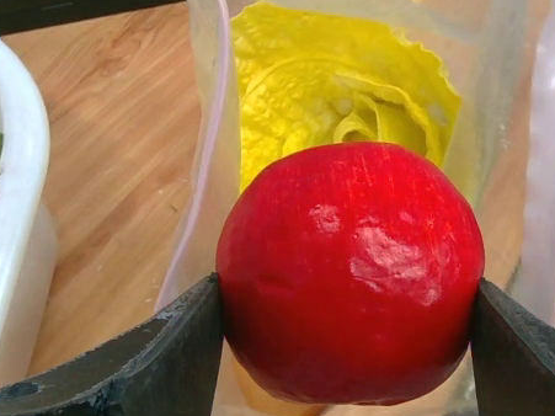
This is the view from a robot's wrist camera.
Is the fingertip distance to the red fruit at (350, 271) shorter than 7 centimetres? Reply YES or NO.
YES
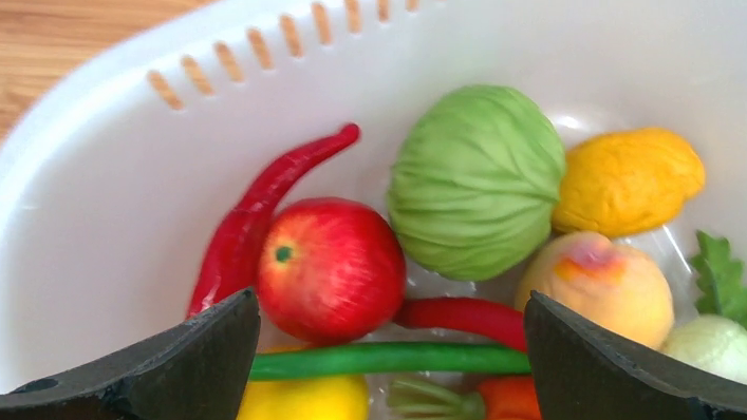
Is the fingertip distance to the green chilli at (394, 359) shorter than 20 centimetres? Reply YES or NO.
YES
